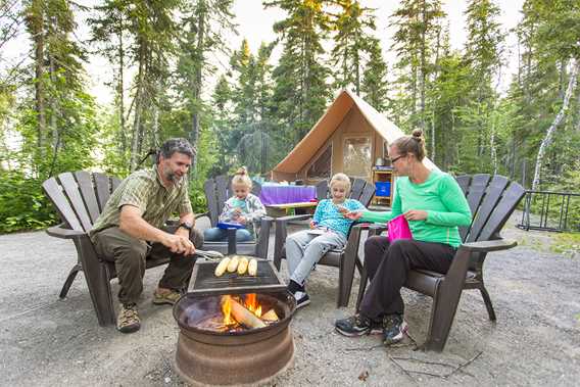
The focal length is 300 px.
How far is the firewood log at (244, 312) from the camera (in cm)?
168.4
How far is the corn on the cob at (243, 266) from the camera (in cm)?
176.6
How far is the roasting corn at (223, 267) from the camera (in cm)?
177.5
